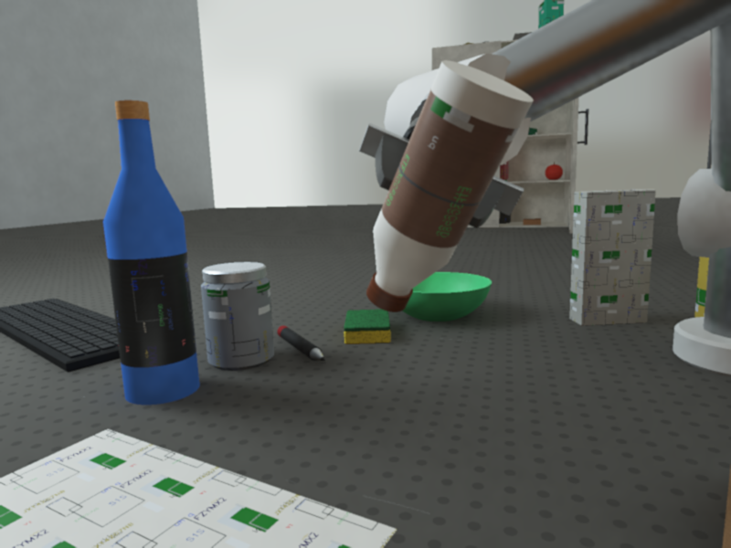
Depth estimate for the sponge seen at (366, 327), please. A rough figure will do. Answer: Looks like 68 centimetres.
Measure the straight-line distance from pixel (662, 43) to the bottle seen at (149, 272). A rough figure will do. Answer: About 54 centimetres.
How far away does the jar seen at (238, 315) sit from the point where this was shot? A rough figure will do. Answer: About 59 centimetres from the camera.
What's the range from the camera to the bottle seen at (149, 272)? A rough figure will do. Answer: Estimated at 50 centimetres.
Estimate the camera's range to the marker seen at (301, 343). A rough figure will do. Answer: Estimated at 65 centimetres.
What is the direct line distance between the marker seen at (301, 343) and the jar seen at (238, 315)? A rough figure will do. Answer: I'd say 10 centimetres.
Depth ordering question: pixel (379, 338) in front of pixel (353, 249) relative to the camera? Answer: Yes.
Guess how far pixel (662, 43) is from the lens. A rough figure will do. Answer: Looks like 48 centimetres.
